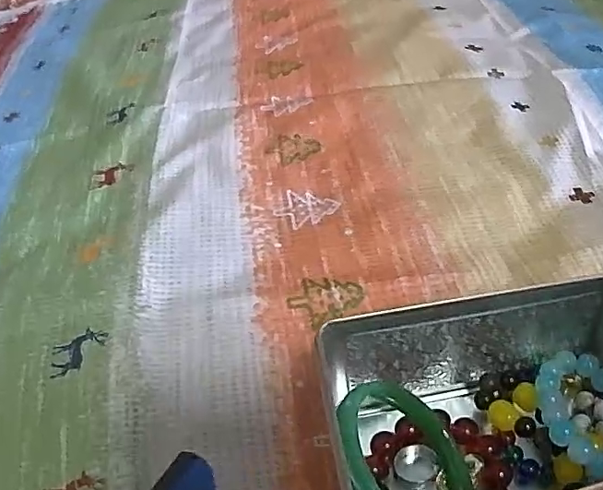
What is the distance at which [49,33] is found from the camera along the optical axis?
65.9 centimetres

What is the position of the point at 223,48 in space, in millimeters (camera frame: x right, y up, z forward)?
(-86, 201, 558)

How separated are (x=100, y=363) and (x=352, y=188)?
198mm

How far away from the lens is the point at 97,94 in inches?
20.10

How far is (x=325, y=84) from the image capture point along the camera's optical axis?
487mm

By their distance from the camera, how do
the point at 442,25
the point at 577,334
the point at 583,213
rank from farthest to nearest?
the point at 442,25, the point at 583,213, the point at 577,334

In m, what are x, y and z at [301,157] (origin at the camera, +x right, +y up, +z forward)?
(-0.001, 0.063, 0.410)

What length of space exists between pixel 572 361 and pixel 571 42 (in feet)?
1.442

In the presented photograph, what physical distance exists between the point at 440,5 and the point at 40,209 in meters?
0.488

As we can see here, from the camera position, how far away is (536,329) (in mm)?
232

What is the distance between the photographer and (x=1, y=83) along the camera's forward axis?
0.570m

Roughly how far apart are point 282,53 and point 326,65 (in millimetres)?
57

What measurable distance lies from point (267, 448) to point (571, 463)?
0.135 meters

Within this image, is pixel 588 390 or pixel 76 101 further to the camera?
pixel 76 101

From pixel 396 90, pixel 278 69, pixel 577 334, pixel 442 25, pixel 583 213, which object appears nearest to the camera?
pixel 577 334

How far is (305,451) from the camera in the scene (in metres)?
0.242

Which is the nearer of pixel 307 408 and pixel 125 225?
pixel 307 408

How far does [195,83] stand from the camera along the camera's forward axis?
506 mm

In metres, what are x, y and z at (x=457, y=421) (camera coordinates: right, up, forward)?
(0.068, -0.078, 0.237)

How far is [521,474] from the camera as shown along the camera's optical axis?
219 millimetres

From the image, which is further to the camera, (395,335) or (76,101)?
(76,101)

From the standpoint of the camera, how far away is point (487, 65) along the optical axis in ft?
1.635

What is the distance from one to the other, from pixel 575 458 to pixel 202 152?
1.078ft
